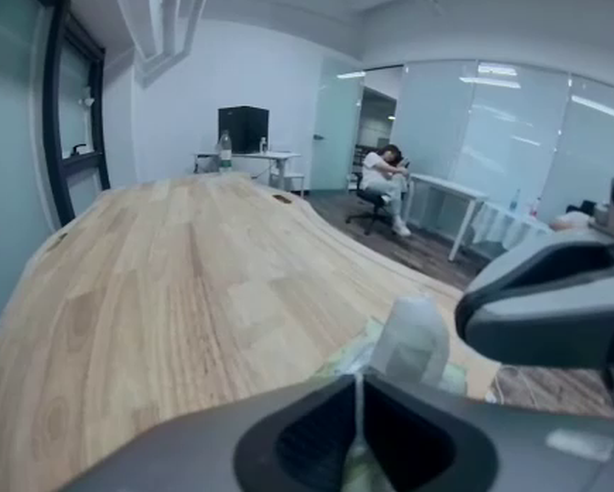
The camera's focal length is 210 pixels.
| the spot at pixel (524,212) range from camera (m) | 1.52 |
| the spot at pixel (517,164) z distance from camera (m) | 1.70 |
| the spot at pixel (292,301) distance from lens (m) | 0.27 |
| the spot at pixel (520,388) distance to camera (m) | 0.68 |
